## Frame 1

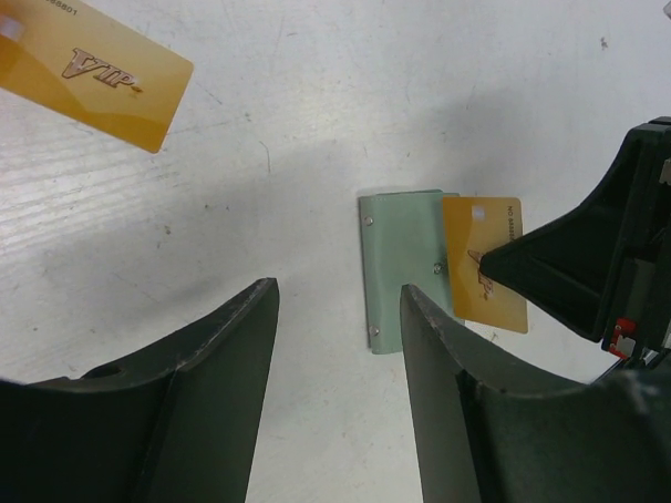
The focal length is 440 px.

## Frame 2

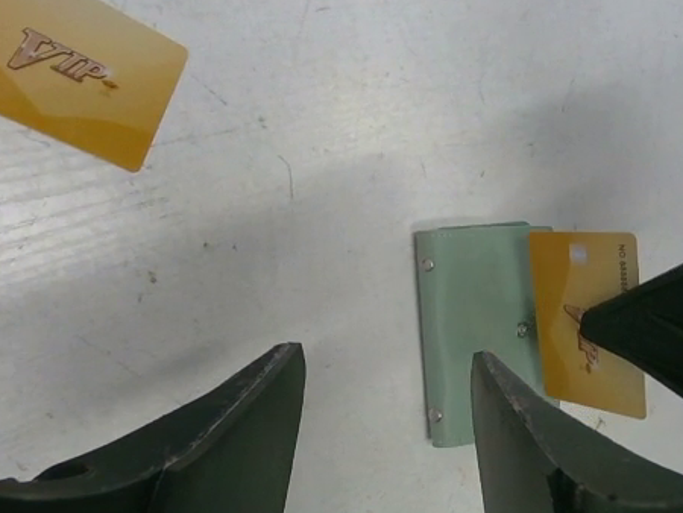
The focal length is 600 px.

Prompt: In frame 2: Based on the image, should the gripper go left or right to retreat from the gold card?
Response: Right

